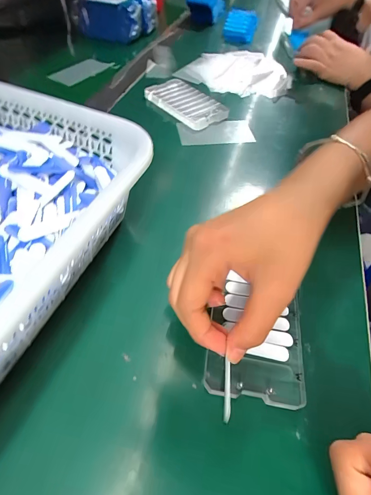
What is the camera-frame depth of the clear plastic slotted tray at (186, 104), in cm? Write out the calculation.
Edges: (144, 91), (227, 117)
Actual span across the view ≈ 13.5 cm
Apparent span = √((227 − 144)² + (117 − 91)²) = 87 px
Focal length ≈ 270 px
Depth = focal length × actual span ÷ apparent span = 270 × 13.5 ÷ 87 = 41.9 cm
